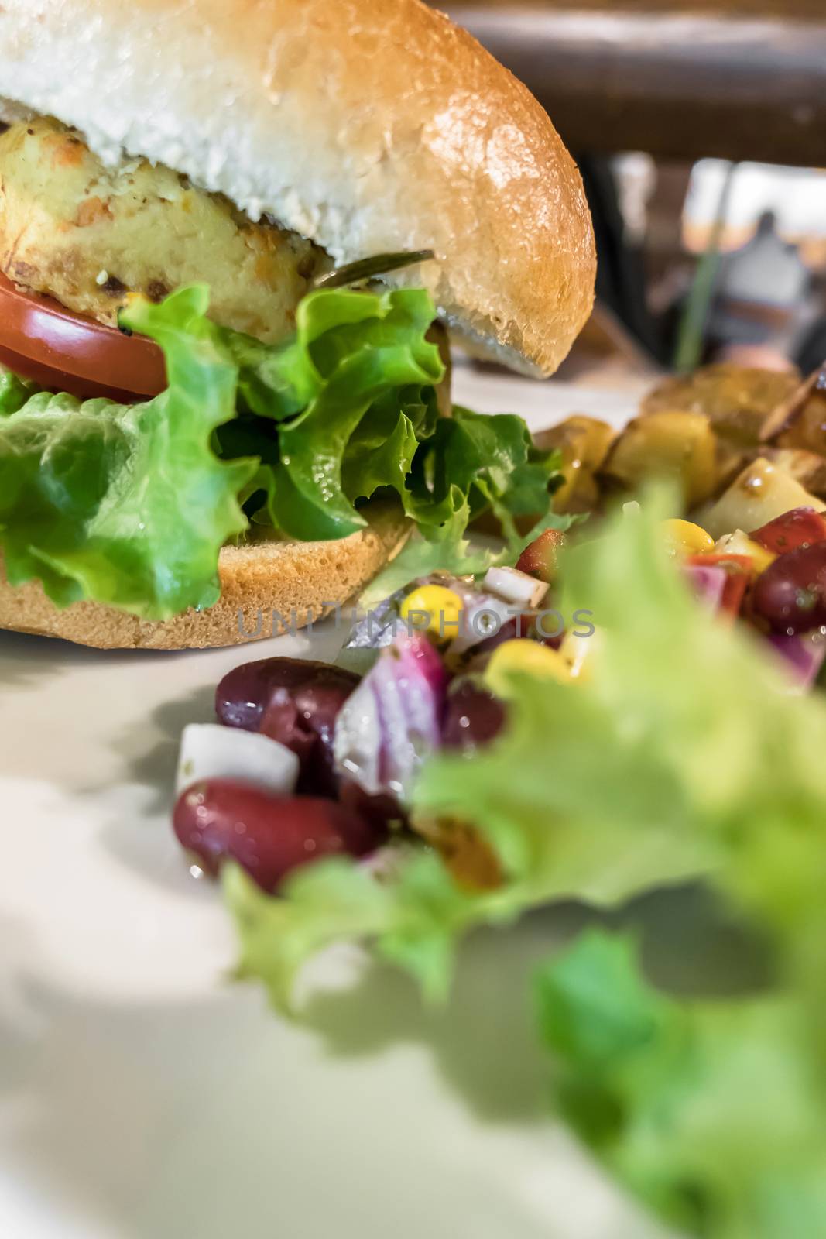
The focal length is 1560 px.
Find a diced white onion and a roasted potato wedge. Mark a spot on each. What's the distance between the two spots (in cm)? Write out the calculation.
Diced white onion: at (235, 759), depth ≈ 13.3 cm
Roasted potato wedge: at (726, 398), depth ≈ 24.3 cm
Gap across the image ≈ 7.9 cm
Depth gap = 24.3 - 13.3 = 11.0 cm
Straight-line distance = √(gap across the image² + depth gap²) = √(7.9² + 11.0²) = 13.5 cm
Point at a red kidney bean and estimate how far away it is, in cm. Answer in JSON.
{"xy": [265, 829], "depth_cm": 12.4}
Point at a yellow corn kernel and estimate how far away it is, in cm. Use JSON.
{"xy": [524, 664], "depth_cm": 12.9}
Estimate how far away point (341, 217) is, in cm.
15.5
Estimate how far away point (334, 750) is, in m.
0.134
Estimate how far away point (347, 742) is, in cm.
13.2
